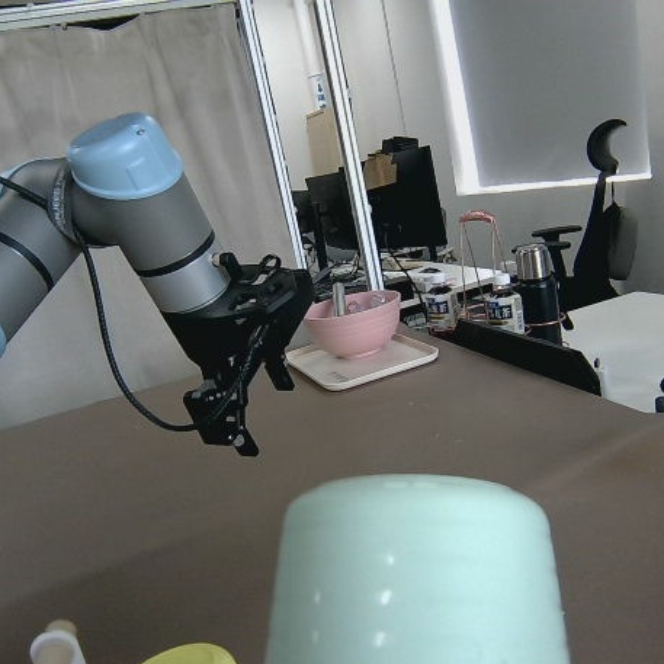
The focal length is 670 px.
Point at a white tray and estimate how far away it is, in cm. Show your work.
Pixel: (336, 374)
Edges: (300, 370), (438, 354)
Span in the image = sqrt((438 - 300)^2 + (370 - 354)^2) = 139 px
Physical span: about 25.6 cm
Depth = focal length * physical span / span in the image = 670 * 25.6 / 139 = 123.4 cm
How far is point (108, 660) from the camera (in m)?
0.559
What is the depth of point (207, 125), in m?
1.912
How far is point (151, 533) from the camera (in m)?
0.761
